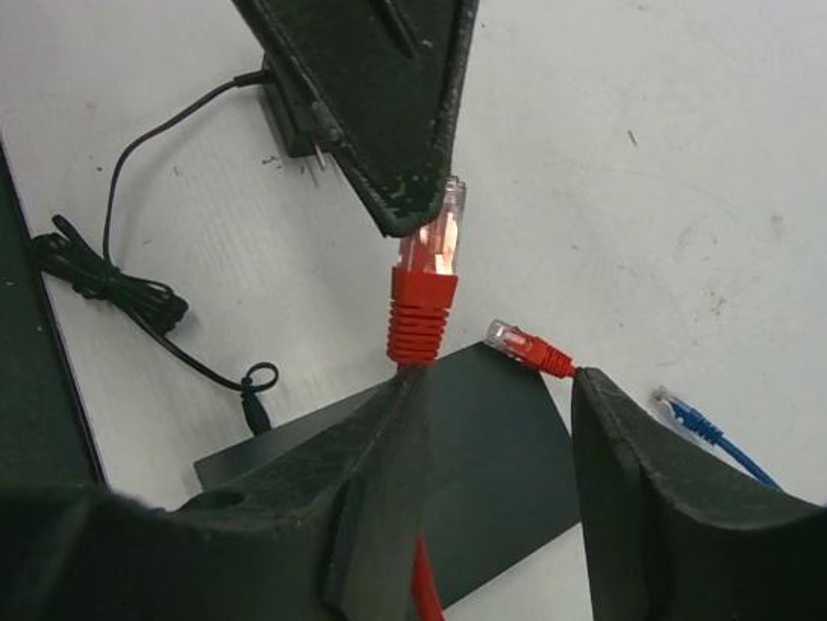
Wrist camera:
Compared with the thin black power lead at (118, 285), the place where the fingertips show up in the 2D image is lower.
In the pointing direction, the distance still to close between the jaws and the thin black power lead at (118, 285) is 100 mm.
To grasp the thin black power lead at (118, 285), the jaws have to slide left.
